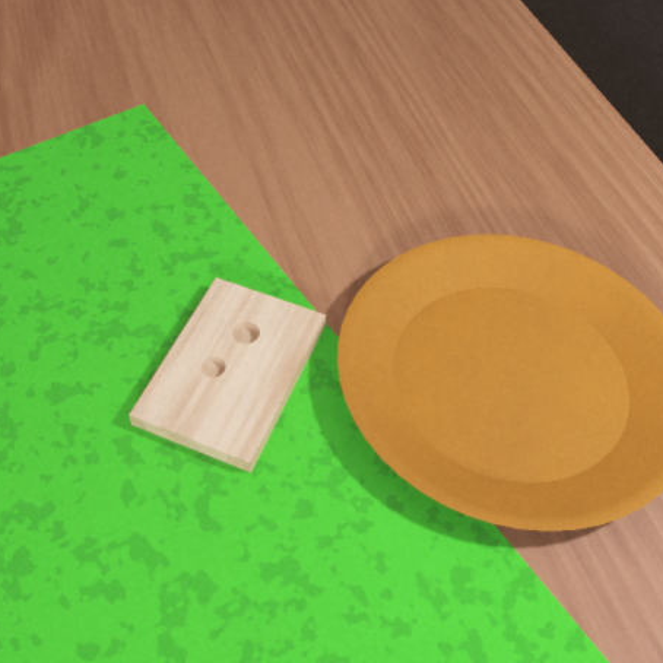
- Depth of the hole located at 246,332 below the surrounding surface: 0.5 centimetres
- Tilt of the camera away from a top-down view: 37°
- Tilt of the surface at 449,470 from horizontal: 26°
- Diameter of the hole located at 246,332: 1.3 centimetres
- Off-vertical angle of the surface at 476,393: 90°
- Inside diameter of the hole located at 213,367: 1.2 centimetres
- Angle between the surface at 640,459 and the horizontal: 26°
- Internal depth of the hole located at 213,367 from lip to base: 0.4 centimetres
